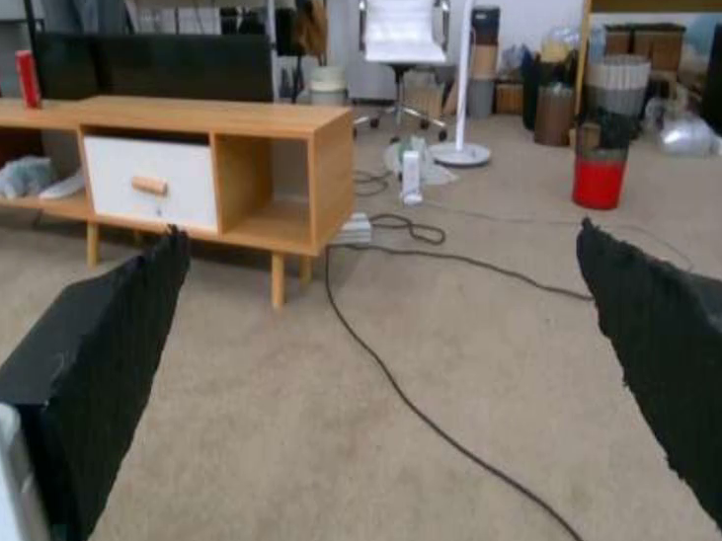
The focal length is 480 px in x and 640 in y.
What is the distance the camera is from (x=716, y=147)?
253.9cm

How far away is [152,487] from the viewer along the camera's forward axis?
0.823 m

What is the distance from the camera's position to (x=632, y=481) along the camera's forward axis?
0.847 metres

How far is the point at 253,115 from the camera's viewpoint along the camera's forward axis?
4.245 ft

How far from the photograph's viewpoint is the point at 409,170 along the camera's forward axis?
6.349 feet

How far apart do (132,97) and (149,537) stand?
118.8 centimetres

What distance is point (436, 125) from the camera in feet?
9.408

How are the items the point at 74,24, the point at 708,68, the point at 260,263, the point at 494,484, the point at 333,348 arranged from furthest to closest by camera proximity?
the point at 708,68 > the point at 74,24 > the point at 260,263 > the point at 333,348 > the point at 494,484

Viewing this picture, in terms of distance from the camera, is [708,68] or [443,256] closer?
[443,256]

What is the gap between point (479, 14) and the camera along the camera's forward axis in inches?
126.97

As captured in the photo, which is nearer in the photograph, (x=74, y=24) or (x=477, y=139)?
(x=74, y=24)

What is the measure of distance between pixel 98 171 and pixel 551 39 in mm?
2713

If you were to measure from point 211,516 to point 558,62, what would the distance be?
9.349 ft

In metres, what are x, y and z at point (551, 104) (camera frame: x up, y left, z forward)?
(0.700, -1.059, 2.684)

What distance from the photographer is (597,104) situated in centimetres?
280.6

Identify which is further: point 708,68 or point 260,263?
point 708,68

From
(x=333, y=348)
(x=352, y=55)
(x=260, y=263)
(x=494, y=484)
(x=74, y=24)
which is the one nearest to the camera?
(x=494, y=484)

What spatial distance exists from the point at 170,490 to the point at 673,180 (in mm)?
2326

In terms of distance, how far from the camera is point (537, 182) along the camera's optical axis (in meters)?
2.201

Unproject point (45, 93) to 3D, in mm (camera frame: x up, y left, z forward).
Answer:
(469, 1109, 1640)

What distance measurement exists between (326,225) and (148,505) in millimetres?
640

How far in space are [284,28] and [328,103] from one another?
0.520 metres

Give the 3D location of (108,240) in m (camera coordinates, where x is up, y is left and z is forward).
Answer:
(0.080, 0.875, 1.636)
